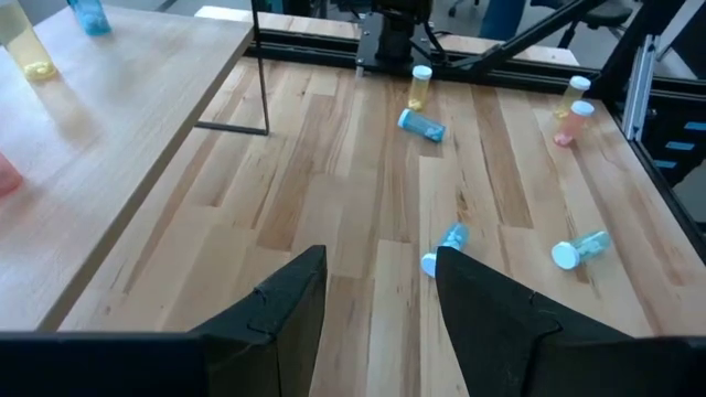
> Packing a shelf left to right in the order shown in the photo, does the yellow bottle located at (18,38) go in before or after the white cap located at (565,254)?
before
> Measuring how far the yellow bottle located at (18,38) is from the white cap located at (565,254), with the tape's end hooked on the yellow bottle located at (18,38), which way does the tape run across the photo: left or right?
right
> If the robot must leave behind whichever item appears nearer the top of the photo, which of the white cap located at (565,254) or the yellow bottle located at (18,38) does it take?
the white cap
